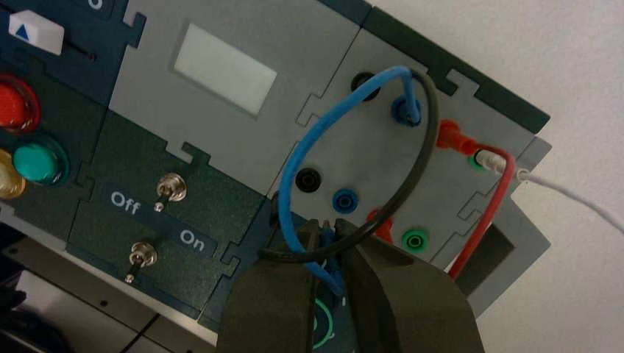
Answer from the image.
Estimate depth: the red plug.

about 5.2 in

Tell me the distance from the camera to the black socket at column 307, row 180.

about 6.7 in

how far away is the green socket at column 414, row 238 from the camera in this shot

about 6.9 in

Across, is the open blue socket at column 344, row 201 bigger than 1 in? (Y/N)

N

